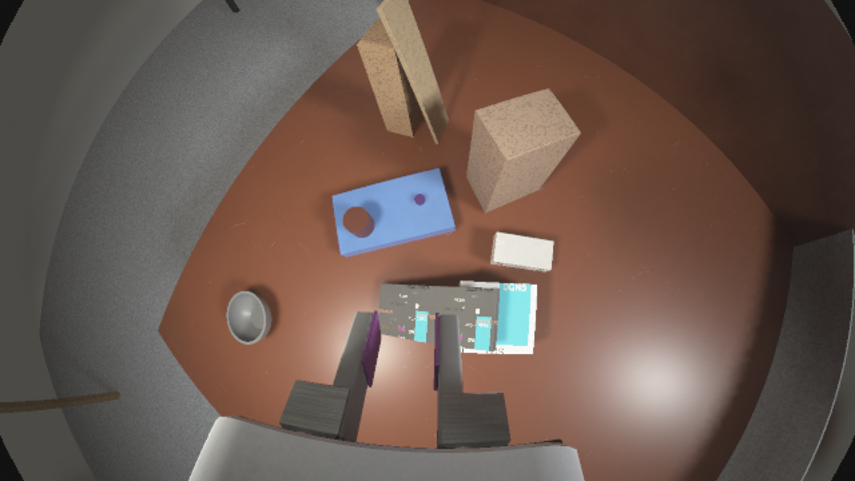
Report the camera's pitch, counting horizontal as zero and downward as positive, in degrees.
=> 78 degrees.
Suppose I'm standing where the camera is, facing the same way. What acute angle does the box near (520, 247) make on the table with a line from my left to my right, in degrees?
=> 10 degrees.
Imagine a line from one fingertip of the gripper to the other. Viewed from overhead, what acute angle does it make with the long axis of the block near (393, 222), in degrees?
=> 14 degrees.
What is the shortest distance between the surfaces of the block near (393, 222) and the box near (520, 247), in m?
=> 0.058 metres.
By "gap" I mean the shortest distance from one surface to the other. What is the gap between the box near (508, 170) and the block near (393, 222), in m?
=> 0.039 metres.
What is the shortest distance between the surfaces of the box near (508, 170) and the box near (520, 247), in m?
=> 0.037 metres.
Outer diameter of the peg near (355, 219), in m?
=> 0.036 metres.
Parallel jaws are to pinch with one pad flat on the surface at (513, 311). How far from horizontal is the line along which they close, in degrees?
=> 90 degrees.
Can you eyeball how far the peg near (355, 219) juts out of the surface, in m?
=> 0.034 metres.
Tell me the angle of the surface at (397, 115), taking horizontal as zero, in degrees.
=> 90 degrees.
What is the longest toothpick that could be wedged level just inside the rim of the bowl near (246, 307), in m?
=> 0.075 metres.
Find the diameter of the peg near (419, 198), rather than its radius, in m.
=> 0.015 metres.
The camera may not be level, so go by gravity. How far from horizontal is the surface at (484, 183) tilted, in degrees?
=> 90 degrees.
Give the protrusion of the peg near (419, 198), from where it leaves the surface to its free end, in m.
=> 0.007 metres.
